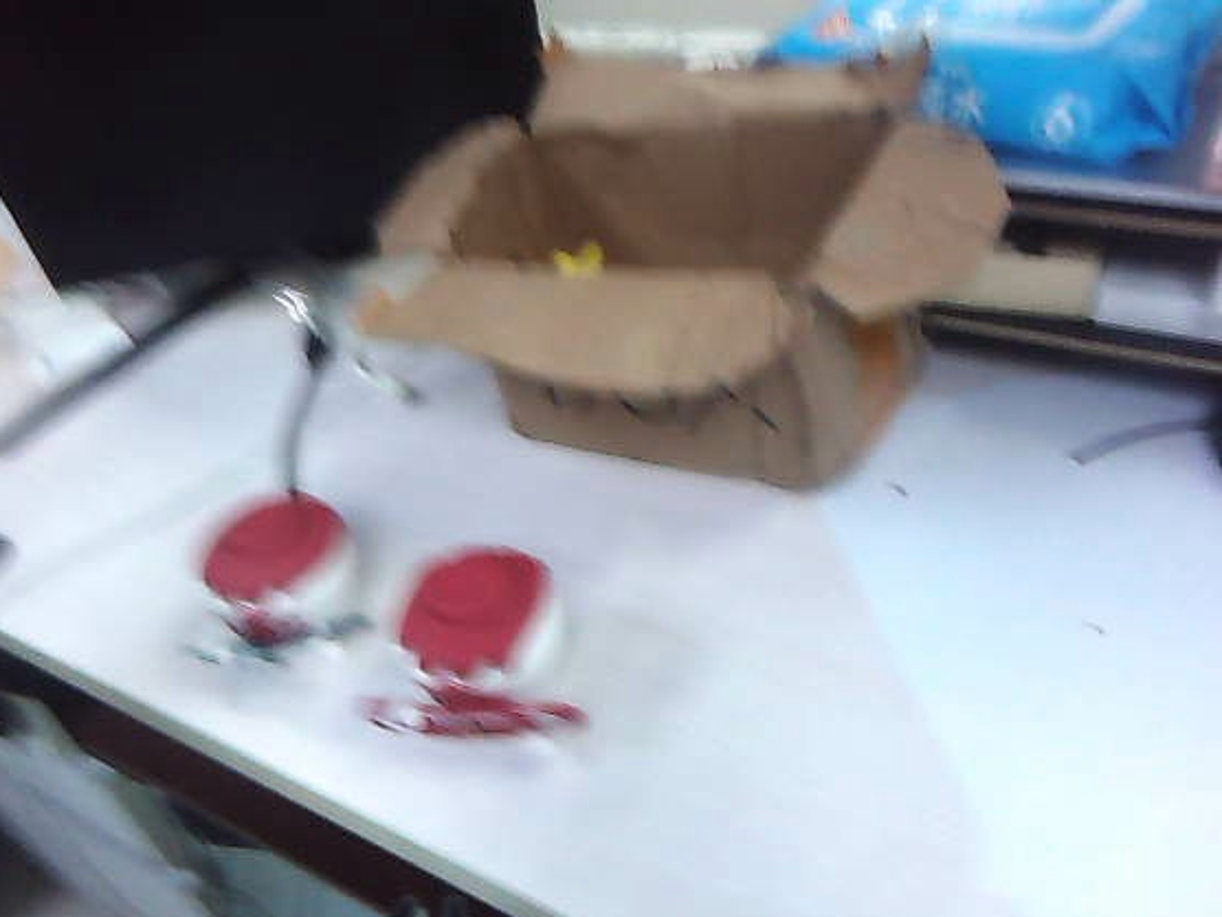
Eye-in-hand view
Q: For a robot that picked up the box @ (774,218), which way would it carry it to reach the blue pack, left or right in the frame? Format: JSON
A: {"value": "right"}
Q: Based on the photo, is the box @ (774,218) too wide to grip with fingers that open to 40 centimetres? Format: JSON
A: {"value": false}
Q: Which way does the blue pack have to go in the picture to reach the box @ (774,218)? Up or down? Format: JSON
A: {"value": "down"}
